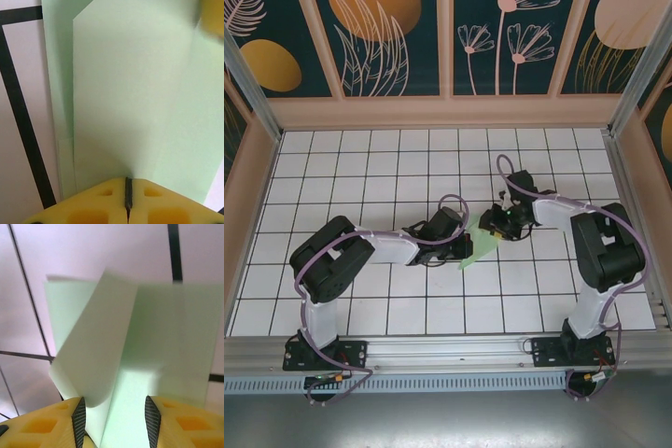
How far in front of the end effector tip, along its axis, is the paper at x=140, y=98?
2 cm.

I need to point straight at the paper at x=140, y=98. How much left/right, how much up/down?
Right 0 cm, up 3 cm.

